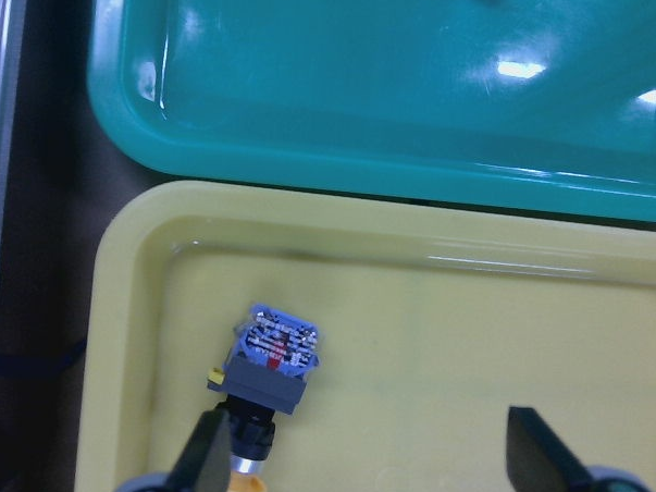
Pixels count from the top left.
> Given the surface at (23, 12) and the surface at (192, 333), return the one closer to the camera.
the surface at (23, 12)
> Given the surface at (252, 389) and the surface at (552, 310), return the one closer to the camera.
the surface at (252, 389)
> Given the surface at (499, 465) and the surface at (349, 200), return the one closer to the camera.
the surface at (349, 200)
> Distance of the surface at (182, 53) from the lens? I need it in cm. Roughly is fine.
23 cm
